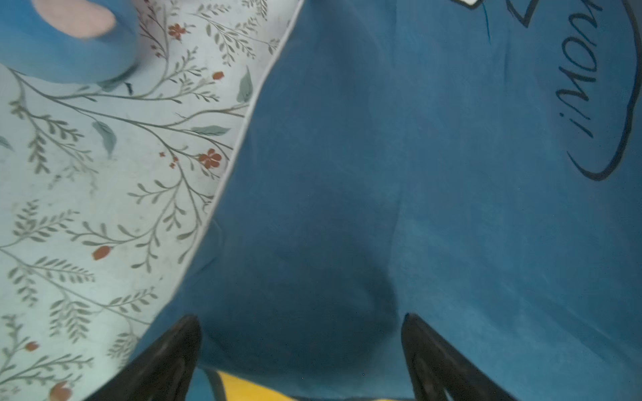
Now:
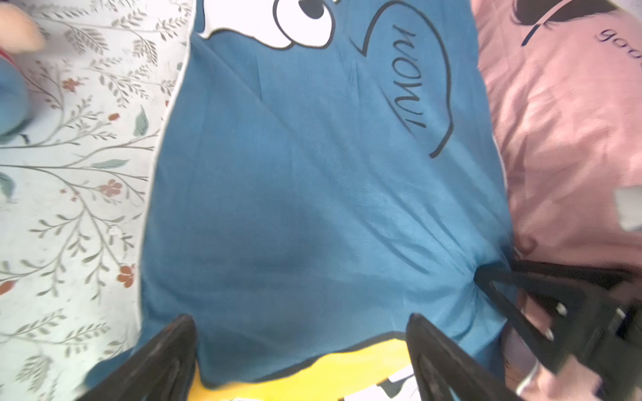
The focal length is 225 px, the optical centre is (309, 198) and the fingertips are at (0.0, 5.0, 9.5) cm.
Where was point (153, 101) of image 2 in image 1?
[259, 62]
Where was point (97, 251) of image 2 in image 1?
[191, 228]
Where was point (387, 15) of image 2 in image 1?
out of view
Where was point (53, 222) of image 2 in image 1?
[151, 188]
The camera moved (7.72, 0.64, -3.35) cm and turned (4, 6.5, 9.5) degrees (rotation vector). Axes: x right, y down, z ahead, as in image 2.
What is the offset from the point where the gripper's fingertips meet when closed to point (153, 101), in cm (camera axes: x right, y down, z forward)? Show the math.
In image 1: (259, 62)
Lens distortion: small
Without the rotation = (259, 62) rotated by (-4, -6.5, -9.5) degrees = (213, 90)
Disparity in x = 213 - 153 = 60 px
Pixels from centre = 213 - 309 = -96 px
Depth = (focal length * move right - pixels from centre * move ahead) / disparity = (225 * 7.72 - (-96) * (-3.35)) / 60 = (1737 - 321.6) / 60 = 1415.4 / 60 = 23.6 cm
Right of the camera ≈ -16.3 cm
Down from the camera ≈ -9.7 cm
Offset = (right, down, depth) - fingertips = (-16.3, -9.7, 23.6) - (0.0, 5.0, 9.5) = (-16.3, -14.7, 14.1) cm
Would the fingertips close on that exact spot? no
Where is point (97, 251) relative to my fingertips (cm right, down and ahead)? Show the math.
In image 1: (191, 228)
Lens distortion: small
Without the rotation = (191, 228) rotated by (-4, -6.5, -9.5) degrees = (163, 270)
Disparity in x = 163 - 97 = 66 px
Pixels from centre = 163 - 309 = -146 px
Depth = (focal length * move right - pixels from centre * move ahead) / disparity = (225 * 7.72 - (-146) * (-3.35)) / 66 = (1737 - 489.1) / 66 = 1247.9 / 66 = 18.9 cm
Right of the camera ≈ -17.9 cm
Down from the camera ≈ 4.2 cm
Offset = (right, down, depth) - fingertips = (-17.9, 4.2, 18.9) - (0.0, 5.0, 9.5) = (-17.9, -0.8, 9.4) cm
Would the fingertips close on that exact spot? no
